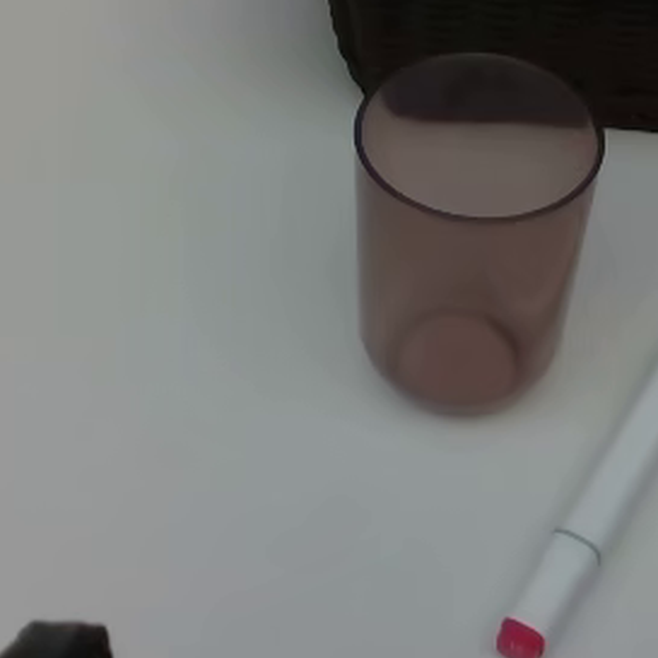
**Question:** Splitting the image with a vertical line between the red-tipped marker at (632, 466) and the mauve cup at (478, 235), is the red-tipped marker at (632, 466) in the left or right part?
**Answer:** right

**Question:** Suppose the mauve cup at (478, 235) leans over sideways onto the red-tipped marker at (632, 466). Which side of the mauve cup at (478, 235) should be propped, left or right, camera's view?
**Answer:** right

